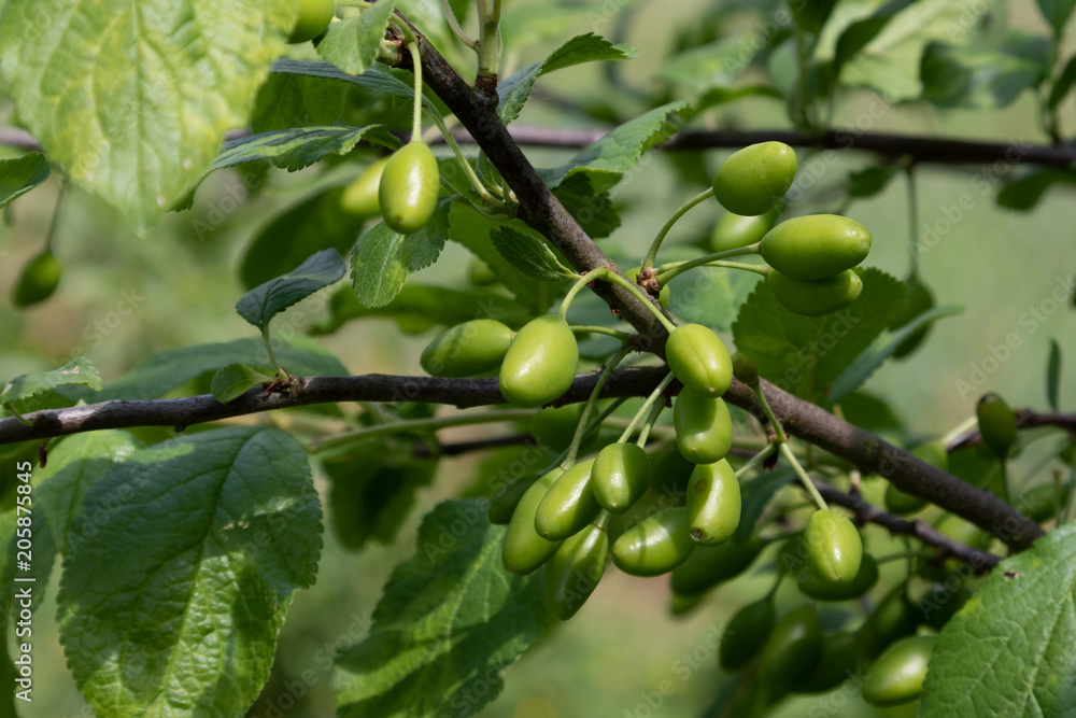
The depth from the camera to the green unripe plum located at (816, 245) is nineteen centimetres.
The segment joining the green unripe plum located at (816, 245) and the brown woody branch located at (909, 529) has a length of nine centimetres.
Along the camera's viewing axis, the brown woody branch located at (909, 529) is twenty-six centimetres out.
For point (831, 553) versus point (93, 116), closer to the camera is point (93, 116).
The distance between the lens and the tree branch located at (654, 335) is twenty centimetres.
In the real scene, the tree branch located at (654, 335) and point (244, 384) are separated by six centimetres, point to point.
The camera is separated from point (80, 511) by twenty-three centimetres.
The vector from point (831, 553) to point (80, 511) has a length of twelve centimetres.
